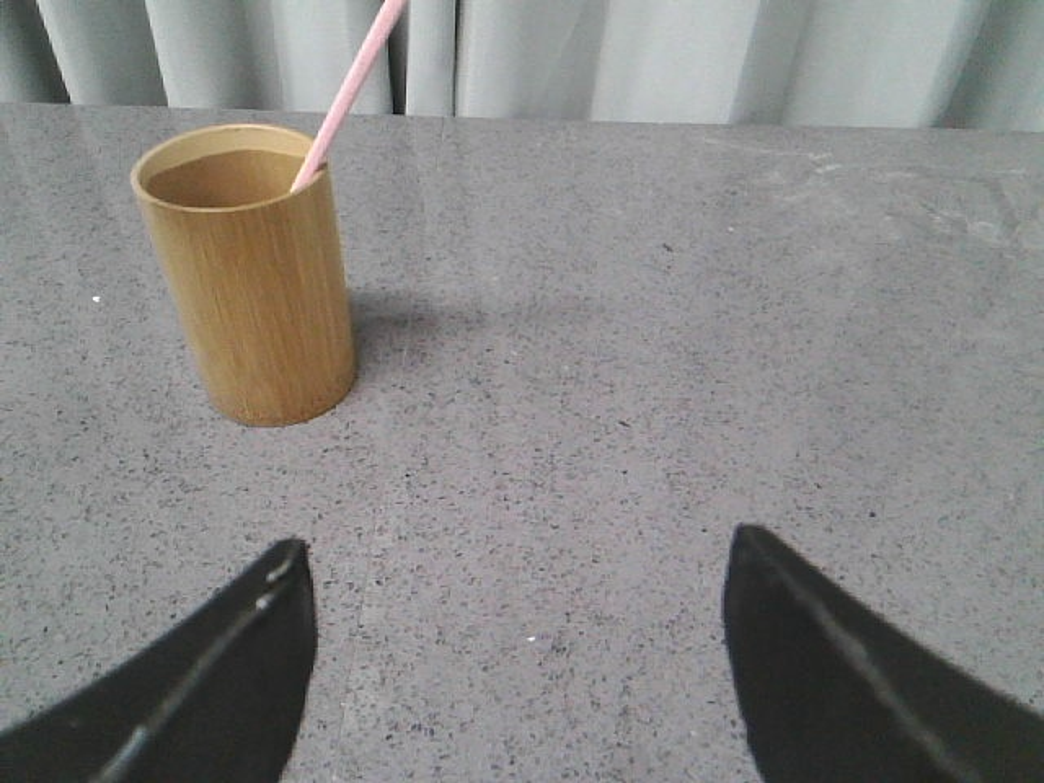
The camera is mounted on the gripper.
- Find the depth of the thin pale pink chopstick seen at <346, 97>. (Unit: mm) Use a full sentence.
- The picture puts the thin pale pink chopstick seen at <346, 97> at a depth of 333 mm.
- I'm curious how wide the tall tan bamboo cylinder seen at <253, 278> is. (Unit: mm) Use a full sentence.
- To fit around the tall tan bamboo cylinder seen at <253, 278>, the fingers should spread 78 mm.
- What's the physical length of the tall tan bamboo cylinder seen at <253, 278>? (Unit: mm) Use a full sentence.
- Taking its longest dimension, the tall tan bamboo cylinder seen at <253, 278> measures about 146 mm.
